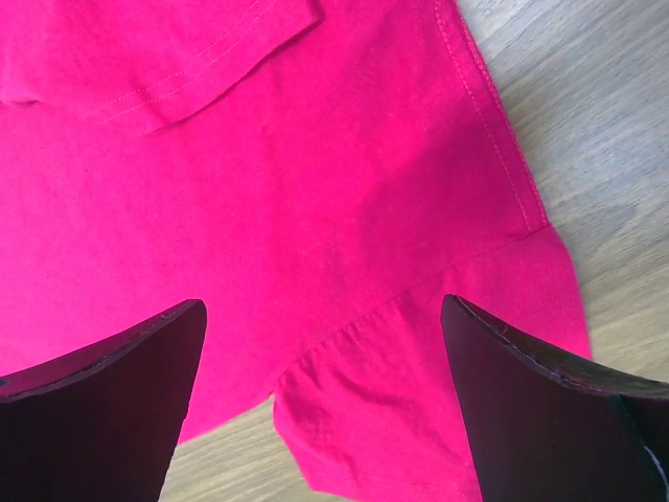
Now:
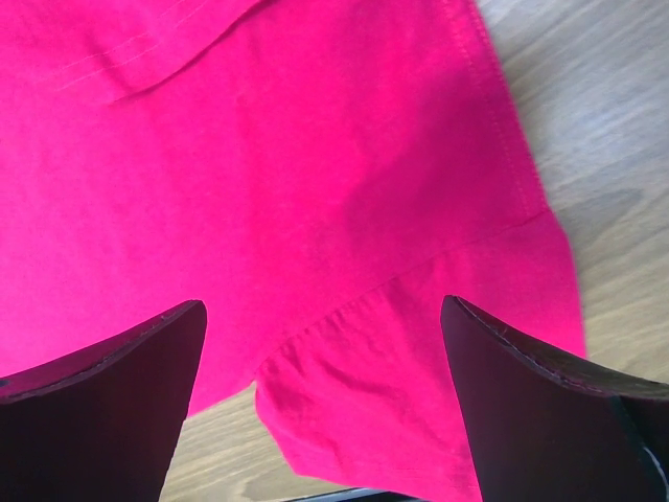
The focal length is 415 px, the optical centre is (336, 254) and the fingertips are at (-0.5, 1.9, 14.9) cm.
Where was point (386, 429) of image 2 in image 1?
[400, 442]
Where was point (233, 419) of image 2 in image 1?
[251, 434]
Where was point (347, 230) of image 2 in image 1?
[361, 246]
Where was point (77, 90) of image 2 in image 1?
[120, 122]
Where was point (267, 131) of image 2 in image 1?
[288, 156]
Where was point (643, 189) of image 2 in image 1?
[637, 204]
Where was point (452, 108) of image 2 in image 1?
[455, 132]
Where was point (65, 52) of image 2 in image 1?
[111, 90]
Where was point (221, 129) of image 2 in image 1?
[246, 154]
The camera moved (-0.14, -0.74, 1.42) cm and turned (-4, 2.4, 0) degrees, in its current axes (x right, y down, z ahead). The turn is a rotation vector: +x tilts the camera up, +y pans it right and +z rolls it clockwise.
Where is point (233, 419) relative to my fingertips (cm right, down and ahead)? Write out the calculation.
In image 1: (251, 434)
Lens distortion: small
Corrected for the turn = (251, 434) rotated by (4, -2.4, 0) degrees = (235, 402)
Disparity in y = 402 − 419 = -17 px
Pixels from centre = 402 − 254 = 148 px
Depth = (focal length × move down − pixels from centre × move ahead) ÷ disparity = (415 × (-0.74) − 148 × 1.42) ÷ (-17) = (-307.1 − 210.16) ÷ (-17) = -517.26 ÷ (-17) = 30.4 cm
Right of the camera ≈ -7.6 cm
Down from the camera ≈ 12.3 cm
From the fingertips = (right, down, depth) − fingertips = (-7.6, 12.3, 30.4) − (-0.5, 1.9, 14.9) = (-7.1, 10.4, 15.5) cm
Between the fingers? no
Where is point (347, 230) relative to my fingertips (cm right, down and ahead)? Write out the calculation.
In image 1: (361, 246)
Lens distortion: small
Corrected for the turn = (361, 246) rotated by (4, -2.4, 0) degrees = (344, 217)
Disparity in y = 217 − 230 = -13 px
Pixels from centre = 217 − 254 = -37 px
Depth = (focal length × move down − pixels from centre × move ahead) ÷ disparity = (415 × (-0.74) − (-37) × 1.42) ÷ (-13) = (-307.1 − (-52.54)) ÷ (-13) = -254.56 ÷ (-13) = 19.6 cm
Right of the camera = (x − centre x) × depth ÷ focal length = (347 − 336) × 19.6 ÷ 415 = 0.5 cm
Down from the camera = (y − centre y) × depth ÷ focal length = (230 − 254) × 19.6 ÷ 415 = -1.1 cm
From the fingertips = (right, down, depth) − fingertips = (0.5, -1.1, 19.6) − (-0.5, 1.9, 14.9) = (1.0, -3.0, 4.7) cm
Between the fingers? no
